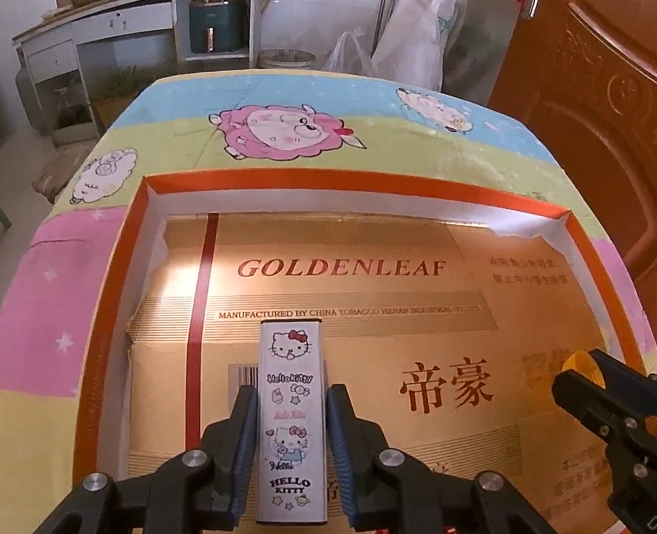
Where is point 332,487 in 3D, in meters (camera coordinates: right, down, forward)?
(0.003, 0.081, 0.104)

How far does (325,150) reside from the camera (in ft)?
0.825

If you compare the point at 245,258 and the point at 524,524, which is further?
the point at 245,258

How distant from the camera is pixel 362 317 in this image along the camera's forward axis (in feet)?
0.502

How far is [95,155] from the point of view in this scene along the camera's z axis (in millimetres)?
225

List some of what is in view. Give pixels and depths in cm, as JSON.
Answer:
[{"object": "Hello Kitty box", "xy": [291, 418], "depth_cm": 10.3}, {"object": "cardboard tray", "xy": [110, 278], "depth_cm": 11.9}]

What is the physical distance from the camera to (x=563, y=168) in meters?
0.581

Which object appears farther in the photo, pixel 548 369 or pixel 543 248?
pixel 543 248

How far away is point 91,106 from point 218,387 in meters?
1.781

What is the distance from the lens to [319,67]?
4.593 feet

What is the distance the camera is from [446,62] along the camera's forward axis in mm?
1202

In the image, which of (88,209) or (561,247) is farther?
(561,247)

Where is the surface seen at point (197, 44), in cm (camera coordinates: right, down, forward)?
(-54.6, -103.5, 116.5)

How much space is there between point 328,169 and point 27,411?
0.200 meters

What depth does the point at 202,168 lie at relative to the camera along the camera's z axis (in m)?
0.219

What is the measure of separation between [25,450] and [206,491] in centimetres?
11.7

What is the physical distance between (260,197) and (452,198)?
0.384ft

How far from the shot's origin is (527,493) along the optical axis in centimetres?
11.0
